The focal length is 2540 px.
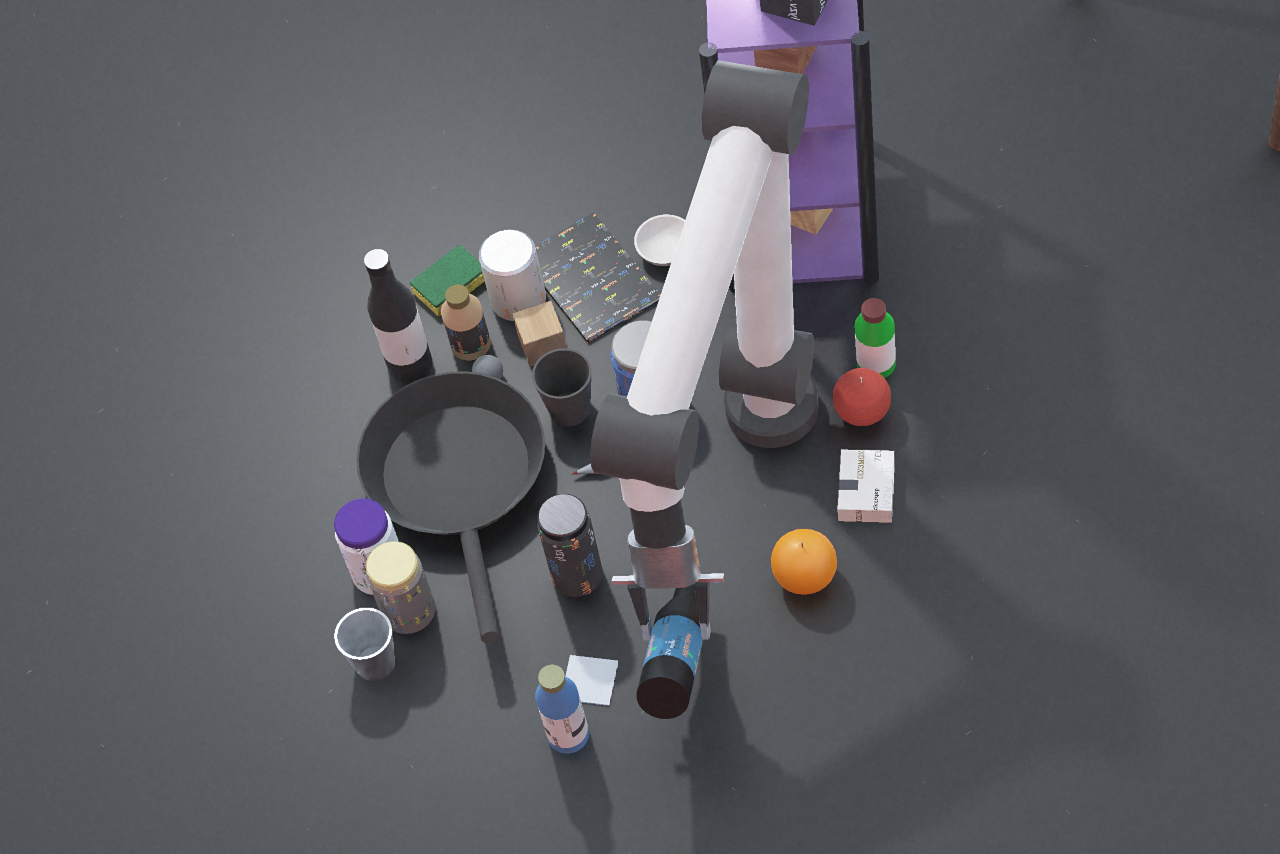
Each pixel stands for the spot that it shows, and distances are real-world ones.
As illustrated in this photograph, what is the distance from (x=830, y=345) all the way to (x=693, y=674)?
1.911ft

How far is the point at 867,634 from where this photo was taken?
303.8 cm

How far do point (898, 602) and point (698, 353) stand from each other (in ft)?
1.556

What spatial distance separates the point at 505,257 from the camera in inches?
128.31

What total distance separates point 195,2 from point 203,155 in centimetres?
29.0

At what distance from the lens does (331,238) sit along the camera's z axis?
11.302ft

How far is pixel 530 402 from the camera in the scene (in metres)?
3.213

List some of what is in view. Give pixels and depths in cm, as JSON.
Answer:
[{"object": "cup", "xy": [564, 385], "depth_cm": 325.5}, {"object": "sponge", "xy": [446, 277], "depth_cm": 335.8}]

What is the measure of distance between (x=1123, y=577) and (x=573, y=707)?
2.245 ft

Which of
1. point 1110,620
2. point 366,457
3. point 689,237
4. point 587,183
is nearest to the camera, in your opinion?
point 689,237

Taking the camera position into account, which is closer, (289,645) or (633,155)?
(289,645)

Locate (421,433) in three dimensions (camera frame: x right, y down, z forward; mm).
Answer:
(-280, 8, 3254)

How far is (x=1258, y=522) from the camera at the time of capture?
10.053ft

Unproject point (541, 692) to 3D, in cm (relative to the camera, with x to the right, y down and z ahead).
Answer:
(-11.3, 30.3, 289.8)

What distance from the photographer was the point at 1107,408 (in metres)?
3.173

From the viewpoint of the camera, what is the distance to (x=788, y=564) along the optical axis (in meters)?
3.025

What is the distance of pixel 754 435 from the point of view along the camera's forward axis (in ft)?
10.405

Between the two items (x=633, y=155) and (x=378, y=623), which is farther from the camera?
(x=633, y=155)
